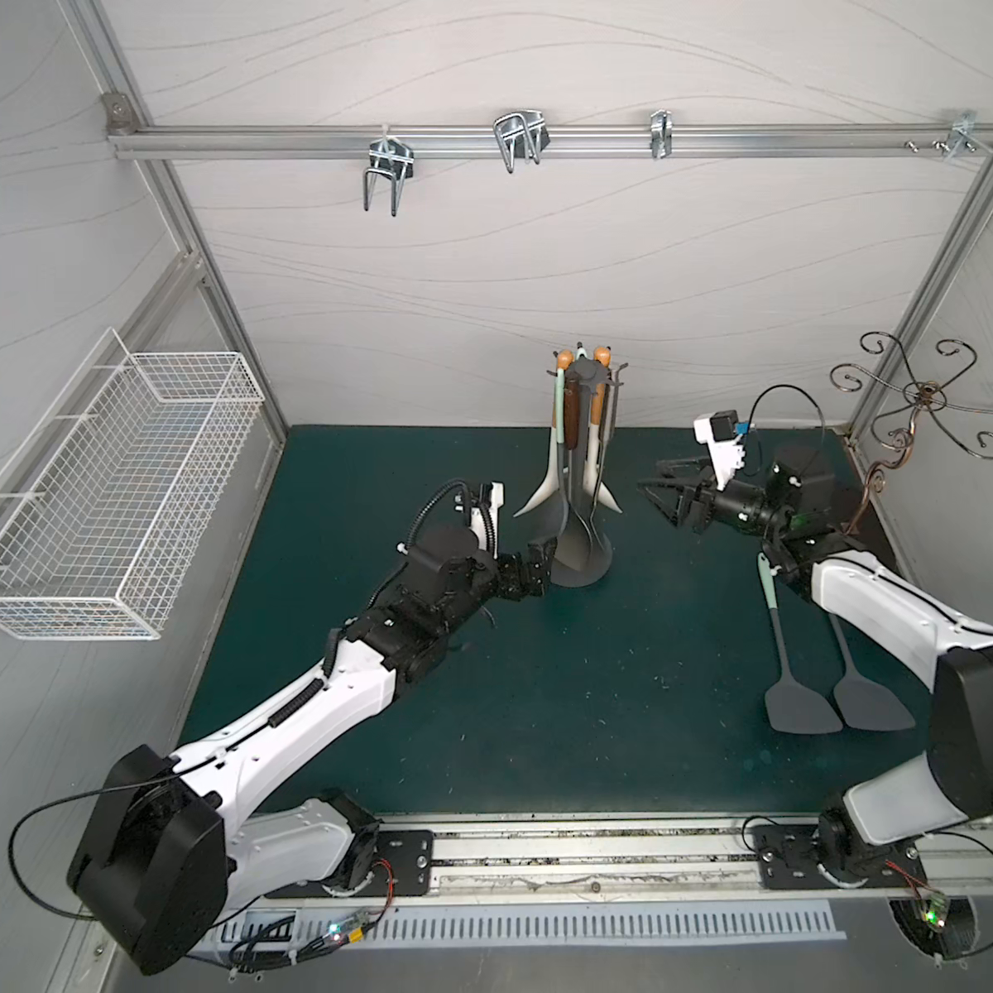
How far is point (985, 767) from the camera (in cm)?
44.3
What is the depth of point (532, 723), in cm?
86.3
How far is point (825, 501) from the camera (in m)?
0.667
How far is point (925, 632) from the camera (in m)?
0.508
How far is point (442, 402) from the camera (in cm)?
121.5
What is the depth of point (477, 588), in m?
0.678
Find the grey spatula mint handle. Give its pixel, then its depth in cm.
(792, 708), 85.3 cm
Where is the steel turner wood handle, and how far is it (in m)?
(578, 374), 0.737 m
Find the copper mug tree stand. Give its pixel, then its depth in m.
(904, 416), 0.864 m
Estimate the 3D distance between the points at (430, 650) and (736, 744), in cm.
50.6
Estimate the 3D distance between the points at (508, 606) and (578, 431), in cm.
24.2
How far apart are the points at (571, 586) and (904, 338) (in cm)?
73.8
